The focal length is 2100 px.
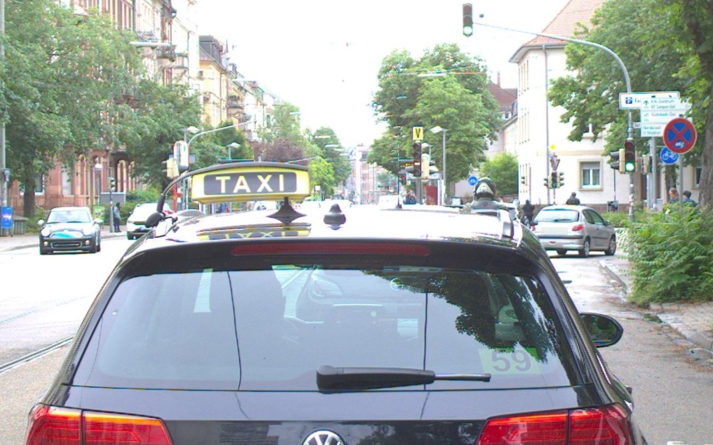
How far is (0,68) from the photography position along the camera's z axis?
264ft

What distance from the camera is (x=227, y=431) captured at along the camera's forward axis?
5.04 metres

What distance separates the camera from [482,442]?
16.5ft

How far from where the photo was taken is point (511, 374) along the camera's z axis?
5122 millimetres

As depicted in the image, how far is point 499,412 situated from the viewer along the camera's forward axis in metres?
5.06

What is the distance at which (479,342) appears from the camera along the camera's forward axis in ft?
16.8

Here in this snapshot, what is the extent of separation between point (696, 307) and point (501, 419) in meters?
25.8

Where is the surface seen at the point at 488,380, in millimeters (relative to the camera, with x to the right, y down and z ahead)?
(326, 388, 5174)

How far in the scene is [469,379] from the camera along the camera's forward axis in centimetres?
508

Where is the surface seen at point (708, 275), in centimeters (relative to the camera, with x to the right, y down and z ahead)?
(533, 80, 3159)

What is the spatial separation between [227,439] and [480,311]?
69cm

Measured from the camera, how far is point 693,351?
2166 cm

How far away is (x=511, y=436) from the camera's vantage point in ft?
16.9

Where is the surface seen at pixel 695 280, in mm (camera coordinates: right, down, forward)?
(5109, 868, 31441)
